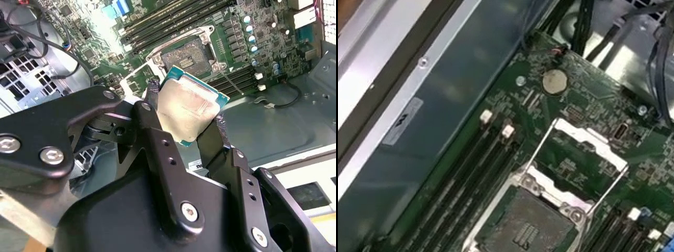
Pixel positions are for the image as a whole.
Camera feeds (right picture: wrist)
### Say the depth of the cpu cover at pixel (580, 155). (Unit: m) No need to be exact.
Maybe 0.33 meters.

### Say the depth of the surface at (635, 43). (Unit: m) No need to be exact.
Maybe 0.35 meters.

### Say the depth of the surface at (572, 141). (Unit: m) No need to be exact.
Maybe 0.33 meters.

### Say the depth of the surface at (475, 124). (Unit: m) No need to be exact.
Maybe 0.33 meters.

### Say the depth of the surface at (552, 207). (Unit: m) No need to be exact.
Maybe 0.32 meters.

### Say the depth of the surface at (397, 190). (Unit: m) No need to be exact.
Maybe 0.30 meters.

